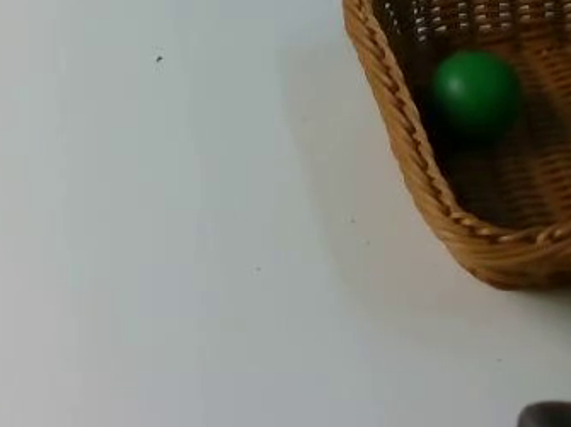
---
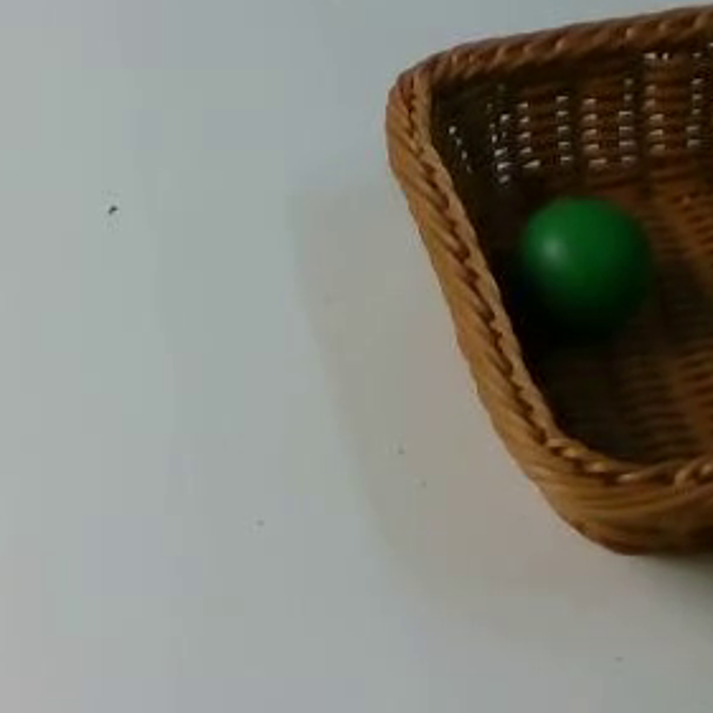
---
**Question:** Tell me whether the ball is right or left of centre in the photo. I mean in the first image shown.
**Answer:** right

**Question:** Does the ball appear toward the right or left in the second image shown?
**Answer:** right

